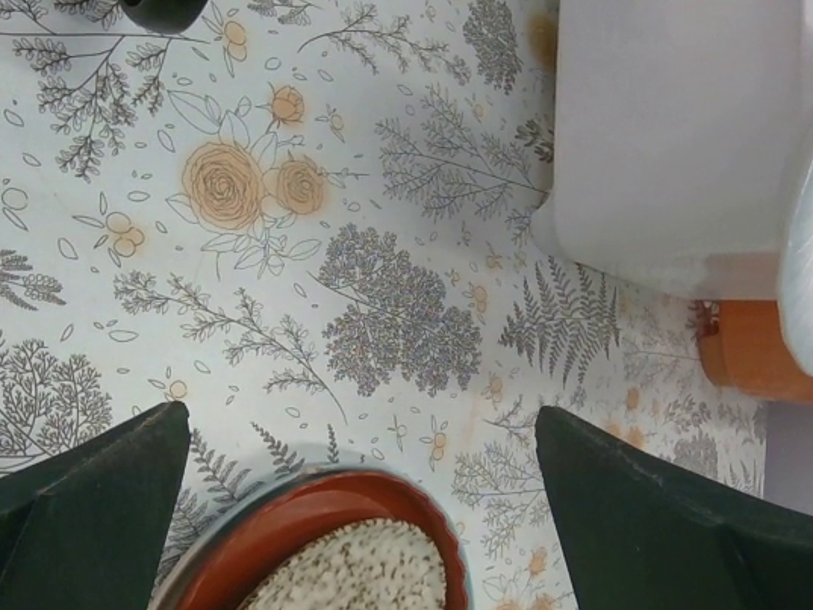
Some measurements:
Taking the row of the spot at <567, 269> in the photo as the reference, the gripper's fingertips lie below it.
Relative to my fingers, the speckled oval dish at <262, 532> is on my left.
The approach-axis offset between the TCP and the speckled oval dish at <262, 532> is 20 millimetres.
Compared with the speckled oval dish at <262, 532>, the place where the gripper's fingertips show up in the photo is higher.
